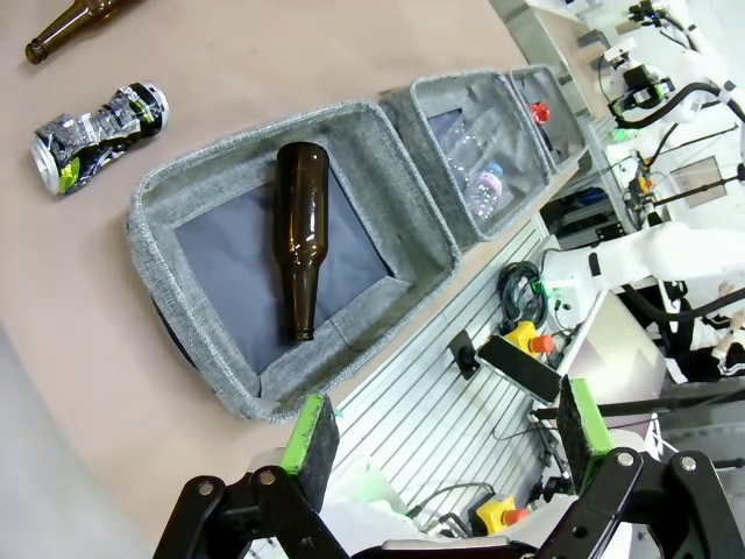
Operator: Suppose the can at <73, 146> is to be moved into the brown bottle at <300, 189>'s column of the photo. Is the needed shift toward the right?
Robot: yes
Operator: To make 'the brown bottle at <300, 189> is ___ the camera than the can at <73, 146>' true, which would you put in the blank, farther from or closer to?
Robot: farther from
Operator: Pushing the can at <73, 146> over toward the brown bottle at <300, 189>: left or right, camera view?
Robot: right
